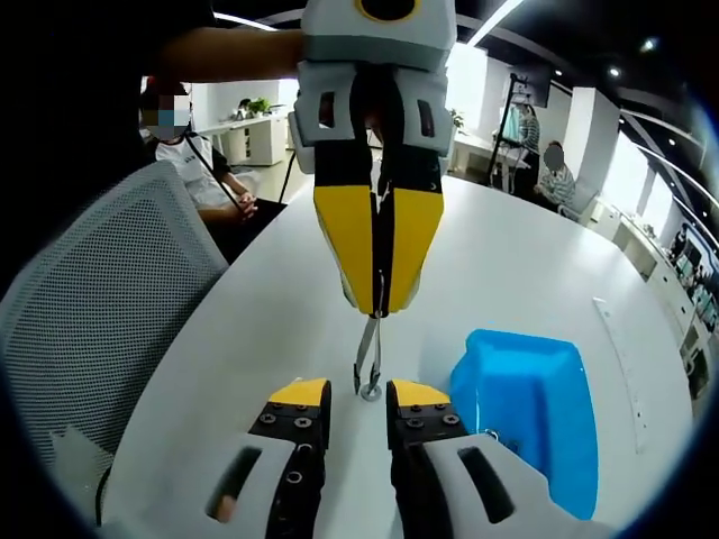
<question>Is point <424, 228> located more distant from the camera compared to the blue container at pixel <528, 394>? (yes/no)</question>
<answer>no</answer>
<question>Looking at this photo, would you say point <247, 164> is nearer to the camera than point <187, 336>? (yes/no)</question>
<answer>no</answer>
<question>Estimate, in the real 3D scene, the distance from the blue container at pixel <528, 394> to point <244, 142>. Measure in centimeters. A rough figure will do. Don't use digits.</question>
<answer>three hundred ninety-eight centimetres</answer>
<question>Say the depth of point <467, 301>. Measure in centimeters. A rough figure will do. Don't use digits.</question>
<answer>twenty-five centimetres</answer>
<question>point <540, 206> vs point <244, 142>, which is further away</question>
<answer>point <244, 142></answer>
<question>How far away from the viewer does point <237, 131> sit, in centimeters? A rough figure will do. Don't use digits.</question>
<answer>two hundred sixty-six centimetres</answer>
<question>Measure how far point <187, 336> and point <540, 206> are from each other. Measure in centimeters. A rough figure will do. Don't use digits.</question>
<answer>two hundred thirty-nine centimetres</answer>
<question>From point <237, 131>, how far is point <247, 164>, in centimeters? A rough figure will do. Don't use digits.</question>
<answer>fifty-six centimetres</answer>
